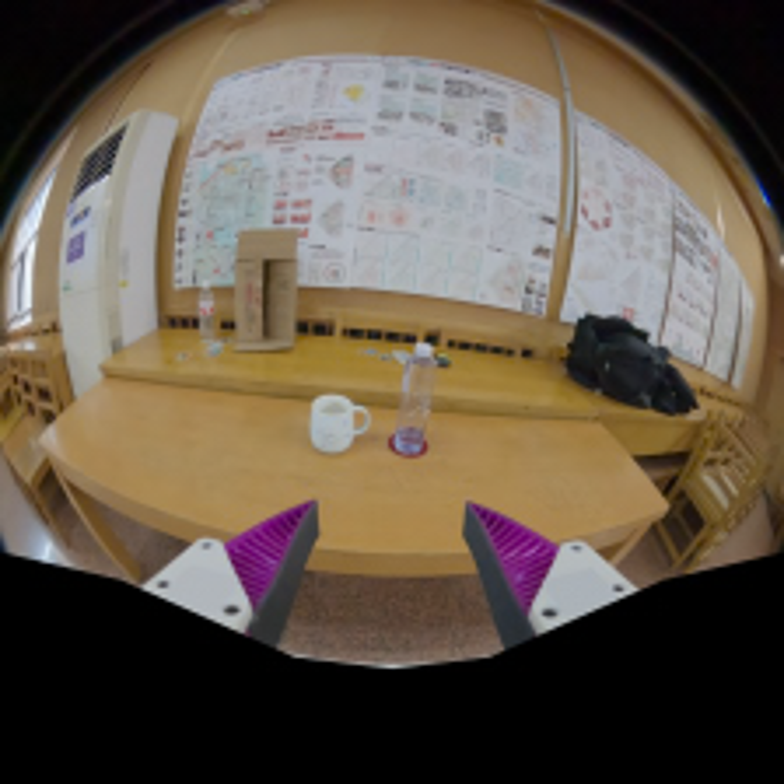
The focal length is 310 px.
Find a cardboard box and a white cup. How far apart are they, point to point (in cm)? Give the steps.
Cardboard box: pixel (264, 267), depth: about 91.4 cm
White cup: pixel (334, 432), depth: about 58.4 cm
Difference in the image plane: about 59.2 cm
Depth difference = 91.4 - 58.4 = 33.0 cm
Straight-line distance = sqrt(difference in the image plane^2 + depth difference^2) = sqrt(59.2^2 + 33.0^2) = 67.8 cm
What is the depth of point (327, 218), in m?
1.011
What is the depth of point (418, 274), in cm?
112.2
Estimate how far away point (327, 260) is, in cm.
108.1
